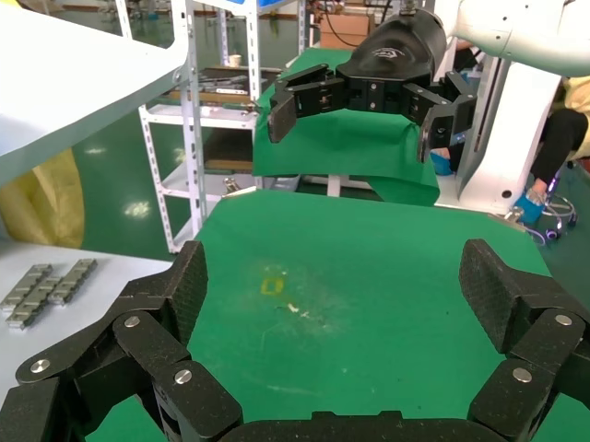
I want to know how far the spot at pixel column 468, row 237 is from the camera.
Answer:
735 mm.
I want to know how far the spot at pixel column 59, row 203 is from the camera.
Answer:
805 mm.
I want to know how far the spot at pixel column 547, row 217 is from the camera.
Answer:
2140 mm.
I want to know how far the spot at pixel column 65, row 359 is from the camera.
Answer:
94 mm.
